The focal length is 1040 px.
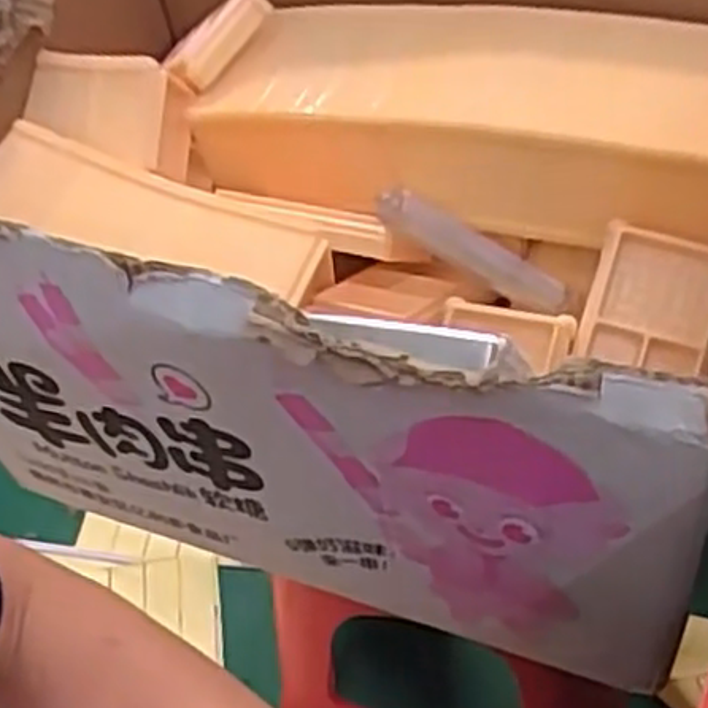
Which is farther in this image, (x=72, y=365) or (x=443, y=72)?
(x=443, y=72)

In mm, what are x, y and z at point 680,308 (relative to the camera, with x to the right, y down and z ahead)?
(188, -25, 599)

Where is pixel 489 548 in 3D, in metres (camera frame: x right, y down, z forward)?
(0.077, 0.111, 0.577)

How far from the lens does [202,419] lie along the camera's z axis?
59.3 centimetres

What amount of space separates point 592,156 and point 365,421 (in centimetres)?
21.7

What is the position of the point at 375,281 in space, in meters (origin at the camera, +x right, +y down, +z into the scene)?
(0.015, -0.044, 0.692)

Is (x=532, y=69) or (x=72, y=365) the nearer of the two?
(x=72, y=365)

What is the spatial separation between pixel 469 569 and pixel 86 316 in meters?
0.254

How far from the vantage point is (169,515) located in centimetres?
72.3

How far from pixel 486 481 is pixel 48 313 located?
24.8 cm

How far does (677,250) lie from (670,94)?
0.319 feet

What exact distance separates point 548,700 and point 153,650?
0.638 m

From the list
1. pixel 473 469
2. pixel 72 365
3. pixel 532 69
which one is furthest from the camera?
pixel 532 69

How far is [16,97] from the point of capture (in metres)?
0.696

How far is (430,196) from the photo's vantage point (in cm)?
69.3

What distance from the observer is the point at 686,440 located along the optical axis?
17.53 inches

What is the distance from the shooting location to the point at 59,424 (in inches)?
26.52

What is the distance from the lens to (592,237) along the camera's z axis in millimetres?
671

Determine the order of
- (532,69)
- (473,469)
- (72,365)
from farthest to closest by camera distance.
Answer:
(532,69) > (72,365) > (473,469)

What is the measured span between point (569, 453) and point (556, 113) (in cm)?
28.1

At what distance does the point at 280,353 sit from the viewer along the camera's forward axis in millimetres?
497

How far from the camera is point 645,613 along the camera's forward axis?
1.894 feet
